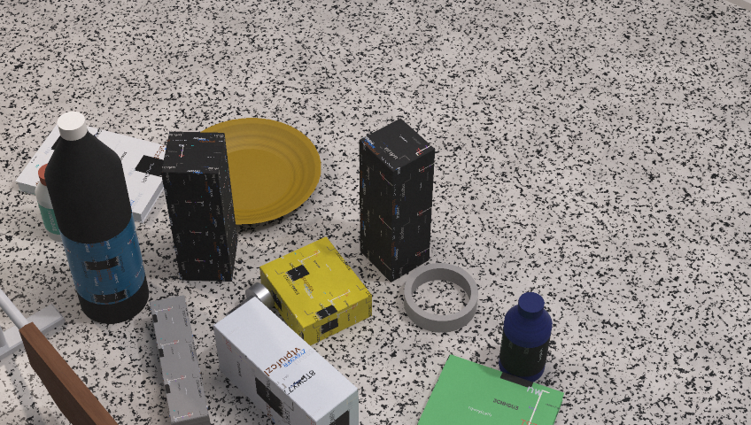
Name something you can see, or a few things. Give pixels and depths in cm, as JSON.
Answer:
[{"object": "box", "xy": [200, 205], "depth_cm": 149.6}]

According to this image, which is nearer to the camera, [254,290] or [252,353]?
[252,353]

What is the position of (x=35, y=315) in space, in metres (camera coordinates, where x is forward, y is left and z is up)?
(1.551, 0.426, -0.129)

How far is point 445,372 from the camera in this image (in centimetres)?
149.1

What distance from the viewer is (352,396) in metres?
1.38

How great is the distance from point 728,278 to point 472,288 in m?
0.34

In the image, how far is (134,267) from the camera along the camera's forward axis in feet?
4.97

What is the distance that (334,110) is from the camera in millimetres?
1823

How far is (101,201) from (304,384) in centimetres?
30.9

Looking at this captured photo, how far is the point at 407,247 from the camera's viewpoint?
1.57 meters

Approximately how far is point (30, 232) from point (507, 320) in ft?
2.17

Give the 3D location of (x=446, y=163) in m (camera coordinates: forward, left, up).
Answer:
(1.750, -0.101, 0.070)

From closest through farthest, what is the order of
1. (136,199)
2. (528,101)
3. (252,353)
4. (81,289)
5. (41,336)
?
1. (41,336)
2. (252,353)
3. (81,289)
4. (136,199)
5. (528,101)

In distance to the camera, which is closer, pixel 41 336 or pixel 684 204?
pixel 41 336

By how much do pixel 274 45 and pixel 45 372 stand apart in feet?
2.50

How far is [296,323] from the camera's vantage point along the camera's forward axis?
1520mm

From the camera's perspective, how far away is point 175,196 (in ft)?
4.87

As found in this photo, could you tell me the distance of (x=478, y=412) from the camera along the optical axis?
1453 millimetres
